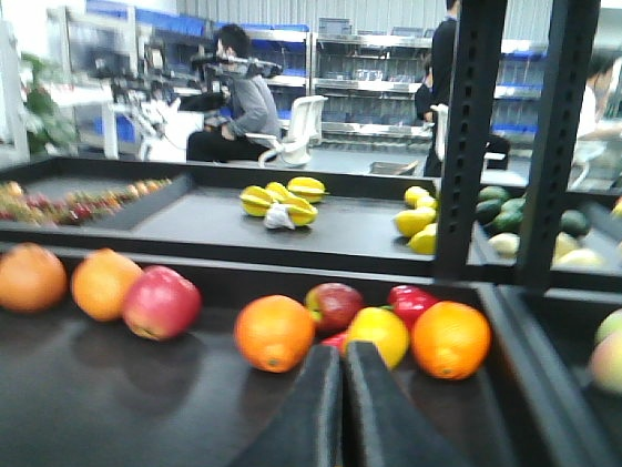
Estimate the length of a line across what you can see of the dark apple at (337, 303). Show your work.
Actual span: about 6.5 cm
Edges: (318, 313), (359, 293)
Apparent span = sqrt((359 - 318)^2 + (313 - 293)^2) = 46 px
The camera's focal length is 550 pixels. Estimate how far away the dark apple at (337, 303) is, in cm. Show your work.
Depth = focal length * actual span / apparent span = 550 * 6.5 / 46 = 77.7 cm
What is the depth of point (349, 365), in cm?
10.7
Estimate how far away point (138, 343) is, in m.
0.72
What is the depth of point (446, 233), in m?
0.80
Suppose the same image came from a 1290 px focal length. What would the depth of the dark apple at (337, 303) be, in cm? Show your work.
Depth = focal length * actual span / apparent span = 1290 * 6.5 / 46 = 182.3 cm
